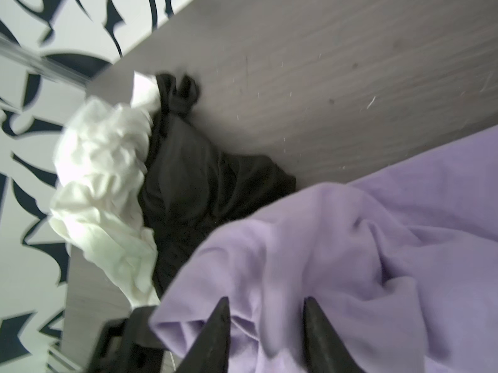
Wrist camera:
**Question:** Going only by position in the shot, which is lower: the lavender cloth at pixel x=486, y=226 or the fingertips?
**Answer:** The fingertips.

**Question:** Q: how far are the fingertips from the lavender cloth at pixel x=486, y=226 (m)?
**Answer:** 0.181 metres.

